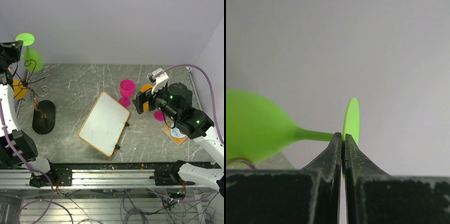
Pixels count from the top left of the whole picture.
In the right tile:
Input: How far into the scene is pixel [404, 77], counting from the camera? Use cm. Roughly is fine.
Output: That's 43cm.
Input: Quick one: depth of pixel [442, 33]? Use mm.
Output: 346mm from the camera.
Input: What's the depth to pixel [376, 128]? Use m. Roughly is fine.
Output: The depth is 0.59m.
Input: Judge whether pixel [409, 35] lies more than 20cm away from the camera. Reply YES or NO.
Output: YES
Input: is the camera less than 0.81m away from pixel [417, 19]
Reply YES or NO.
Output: YES
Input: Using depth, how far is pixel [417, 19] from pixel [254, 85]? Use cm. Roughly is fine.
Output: About 46cm, straight-line.
